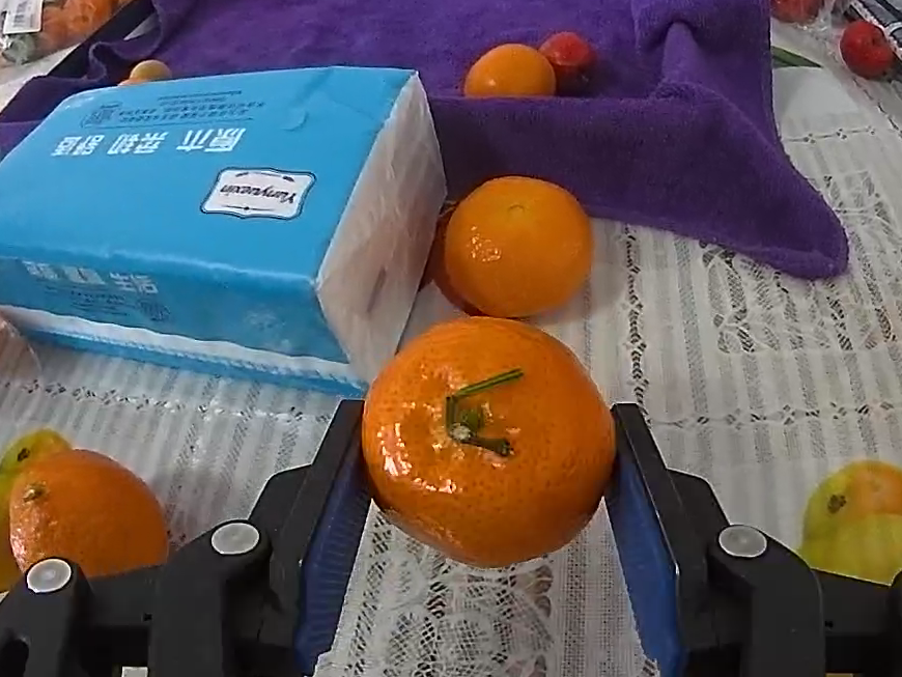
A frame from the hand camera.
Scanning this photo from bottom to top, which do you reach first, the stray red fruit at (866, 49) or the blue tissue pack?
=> The blue tissue pack.
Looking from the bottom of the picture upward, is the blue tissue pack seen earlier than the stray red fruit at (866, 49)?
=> Yes.
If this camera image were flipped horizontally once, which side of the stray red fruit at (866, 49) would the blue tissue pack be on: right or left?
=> Right.
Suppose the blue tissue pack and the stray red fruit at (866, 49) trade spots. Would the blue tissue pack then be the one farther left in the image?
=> No.
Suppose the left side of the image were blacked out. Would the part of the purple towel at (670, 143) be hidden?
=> No.
